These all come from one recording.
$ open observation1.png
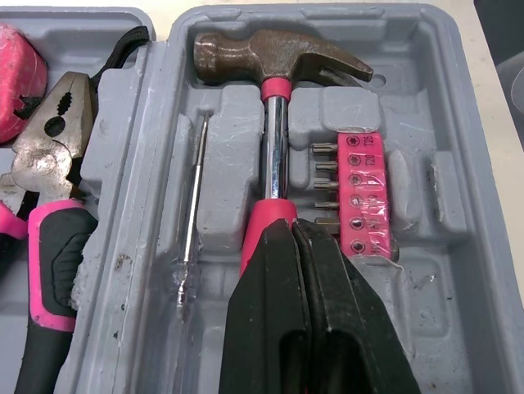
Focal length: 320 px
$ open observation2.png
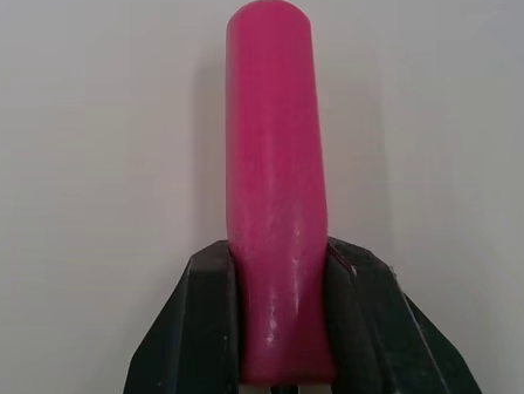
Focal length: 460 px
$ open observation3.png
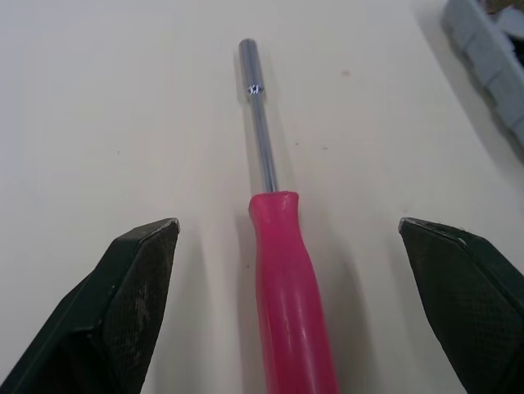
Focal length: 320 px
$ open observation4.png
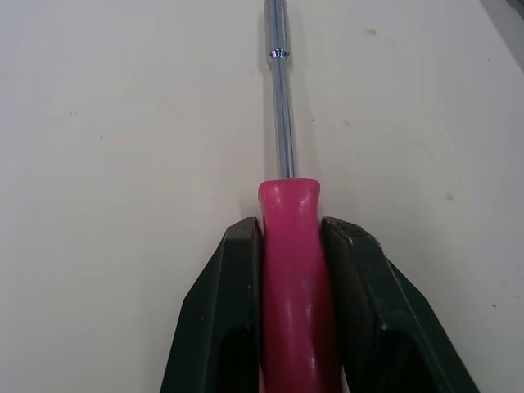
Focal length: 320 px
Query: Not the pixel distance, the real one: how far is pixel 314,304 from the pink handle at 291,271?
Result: 0.009 m
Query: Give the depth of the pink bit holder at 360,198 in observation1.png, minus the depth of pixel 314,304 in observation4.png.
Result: 0.035 m
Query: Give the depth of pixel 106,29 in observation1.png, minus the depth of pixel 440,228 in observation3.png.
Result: 0.062 m
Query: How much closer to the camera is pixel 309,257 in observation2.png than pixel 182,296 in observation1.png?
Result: 0.023 m
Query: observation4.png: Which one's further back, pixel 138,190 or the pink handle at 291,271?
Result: pixel 138,190
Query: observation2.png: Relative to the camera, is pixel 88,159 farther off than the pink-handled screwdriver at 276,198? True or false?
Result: true
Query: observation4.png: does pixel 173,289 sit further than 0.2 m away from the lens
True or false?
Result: false
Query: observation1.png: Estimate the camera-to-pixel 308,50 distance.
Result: 0.131 m
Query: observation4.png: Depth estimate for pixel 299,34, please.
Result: 0.132 m
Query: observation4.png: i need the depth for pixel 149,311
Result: 0.094 m
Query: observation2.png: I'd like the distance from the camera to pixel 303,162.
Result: 0.092 m
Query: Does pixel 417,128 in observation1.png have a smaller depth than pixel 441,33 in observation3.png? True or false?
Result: true
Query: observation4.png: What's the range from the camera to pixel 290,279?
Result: 0.077 m
